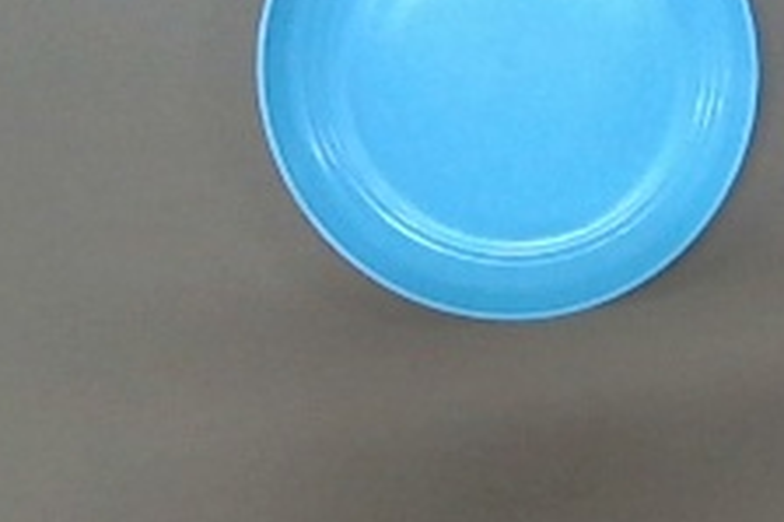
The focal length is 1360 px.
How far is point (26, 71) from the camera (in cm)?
55.6
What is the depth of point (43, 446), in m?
0.59
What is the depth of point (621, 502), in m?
0.59
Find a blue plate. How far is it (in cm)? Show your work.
Location: (509, 57)
Opposite edges: (260, 68), (757, 68)
Size in the image = 757 - 260 = 497 px
True size ~ 19.5 cm
Distance from the camera = focal length * true size / size in the image = 1360 * 19.5 / 497 = 53.4 cm
